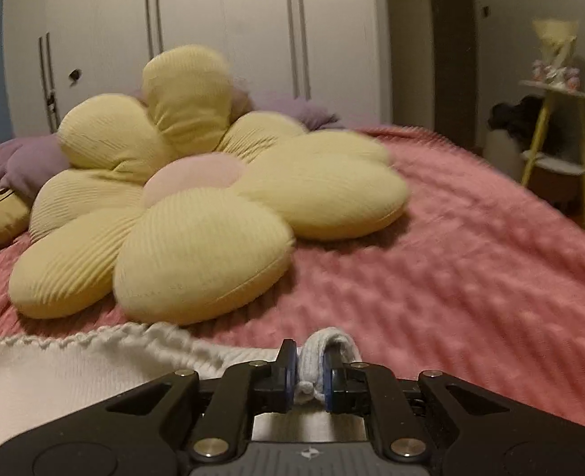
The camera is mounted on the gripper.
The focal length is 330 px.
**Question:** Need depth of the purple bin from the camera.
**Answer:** No purple bin in view, so I can't say.

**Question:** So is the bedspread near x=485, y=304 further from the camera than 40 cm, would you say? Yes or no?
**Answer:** No.

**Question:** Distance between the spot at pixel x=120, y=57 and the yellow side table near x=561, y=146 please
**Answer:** 270.7 cm.

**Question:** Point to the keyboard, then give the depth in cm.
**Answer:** I can't see the keyboard here.

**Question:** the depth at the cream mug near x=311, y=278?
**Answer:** I don't see any cream mug in this image.

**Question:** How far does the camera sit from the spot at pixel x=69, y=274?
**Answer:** 25.5 cm.

